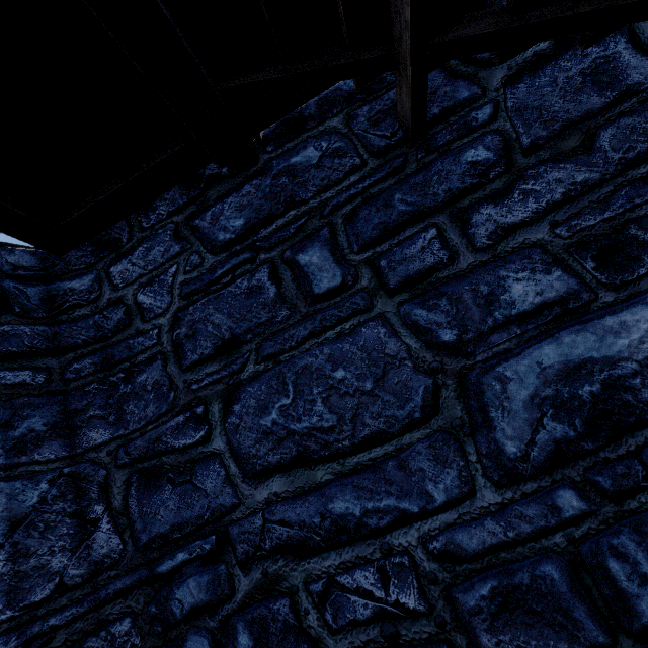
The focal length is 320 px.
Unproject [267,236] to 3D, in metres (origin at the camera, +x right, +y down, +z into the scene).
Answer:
(-0.38, -0.60, 2.21)

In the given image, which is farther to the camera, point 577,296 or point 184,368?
point 184,368

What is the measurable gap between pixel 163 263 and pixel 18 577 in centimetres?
192

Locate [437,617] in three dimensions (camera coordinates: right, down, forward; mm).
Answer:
(516, 1328, 1468)

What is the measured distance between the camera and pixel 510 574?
4.71 feet

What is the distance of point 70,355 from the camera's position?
230 cm

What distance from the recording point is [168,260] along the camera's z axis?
239 centimetres

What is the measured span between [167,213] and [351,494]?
2355 millimetres

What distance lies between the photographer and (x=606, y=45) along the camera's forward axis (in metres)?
1.89

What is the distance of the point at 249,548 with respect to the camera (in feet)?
5.76

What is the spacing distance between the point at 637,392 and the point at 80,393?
3.17 meters

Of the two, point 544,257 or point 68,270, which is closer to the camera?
point 544,257

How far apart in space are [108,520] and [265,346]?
54.9 inches

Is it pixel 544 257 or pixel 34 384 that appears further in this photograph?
pixel 34 384

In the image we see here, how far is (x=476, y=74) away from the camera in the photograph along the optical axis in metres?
2.08

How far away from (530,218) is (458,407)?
111 cm

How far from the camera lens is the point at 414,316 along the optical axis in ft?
5.96

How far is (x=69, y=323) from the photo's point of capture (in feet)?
7.86

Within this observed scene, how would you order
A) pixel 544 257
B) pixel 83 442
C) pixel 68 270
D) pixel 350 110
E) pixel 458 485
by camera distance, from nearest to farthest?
pixel 458 485 → pixel 544 257 → pixel 83 442 → pixel 350 110 → pixel 68 270

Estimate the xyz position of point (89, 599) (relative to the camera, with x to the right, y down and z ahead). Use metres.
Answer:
(-1.29, 1.51, 1.78)

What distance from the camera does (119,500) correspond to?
1987 mm

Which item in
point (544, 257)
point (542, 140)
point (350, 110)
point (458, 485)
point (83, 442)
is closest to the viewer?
point (458, 485)

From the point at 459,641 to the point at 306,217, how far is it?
2.35m
